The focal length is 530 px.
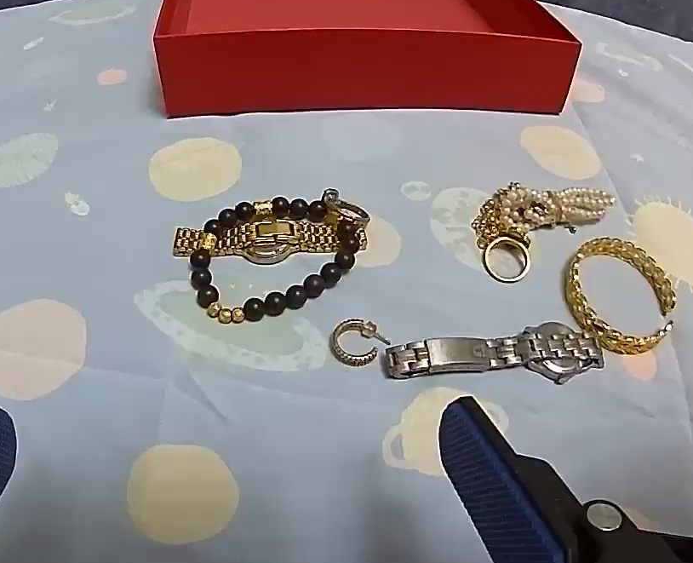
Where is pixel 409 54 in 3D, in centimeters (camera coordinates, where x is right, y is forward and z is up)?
(3.7, 25.6, 11.6)

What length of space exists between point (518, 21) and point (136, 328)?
1.041ft

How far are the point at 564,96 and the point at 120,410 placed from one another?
0.29m

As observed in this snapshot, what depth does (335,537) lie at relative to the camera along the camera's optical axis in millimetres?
143

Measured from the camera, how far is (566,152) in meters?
0.27

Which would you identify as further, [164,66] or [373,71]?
[373,71]

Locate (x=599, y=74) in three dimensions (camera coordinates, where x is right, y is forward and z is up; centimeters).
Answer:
(19.3, 33.5, 14.5)

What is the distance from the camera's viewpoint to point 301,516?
14.6 centimetres

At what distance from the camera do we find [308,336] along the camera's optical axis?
18.8cm

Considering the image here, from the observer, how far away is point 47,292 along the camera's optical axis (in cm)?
18.6

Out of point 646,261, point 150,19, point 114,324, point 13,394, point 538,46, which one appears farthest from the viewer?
point 150,19

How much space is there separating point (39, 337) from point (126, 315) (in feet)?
0.12

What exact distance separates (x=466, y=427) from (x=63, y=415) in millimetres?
130

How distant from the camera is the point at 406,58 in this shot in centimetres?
25.8

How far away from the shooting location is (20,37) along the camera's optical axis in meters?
0.33

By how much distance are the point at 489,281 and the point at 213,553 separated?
0.14 meters

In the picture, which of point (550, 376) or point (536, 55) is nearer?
point (550, 376)

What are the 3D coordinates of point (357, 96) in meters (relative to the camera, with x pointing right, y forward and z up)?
(0.009, 0.273, 0.099)

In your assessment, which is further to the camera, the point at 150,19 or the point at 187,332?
the point at 150,19

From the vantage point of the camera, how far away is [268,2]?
1.212 feet

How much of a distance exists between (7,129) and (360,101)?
0.676 ft

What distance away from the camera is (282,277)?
0.667 ft

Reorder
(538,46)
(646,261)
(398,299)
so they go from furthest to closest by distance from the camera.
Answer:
(538,46), (646,261), (398,299)
